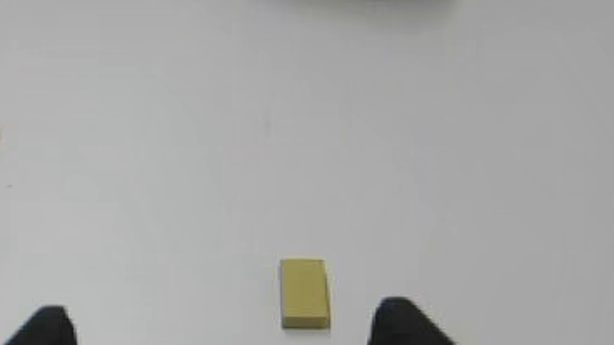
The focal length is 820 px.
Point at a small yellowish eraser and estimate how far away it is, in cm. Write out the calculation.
Pixel: (304, 284)
Endpoints: (305, 259), (305, 329)
Size in pixels = 329 − 259 = 70 px
Physical size ≈ 3.3 cm
Depth = focal length × physical size / size in pixels = 820 × 3.3 / 70 = 38.7 cm
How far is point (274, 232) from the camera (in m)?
0.407
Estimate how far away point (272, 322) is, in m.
0.377
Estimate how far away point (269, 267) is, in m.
0.395
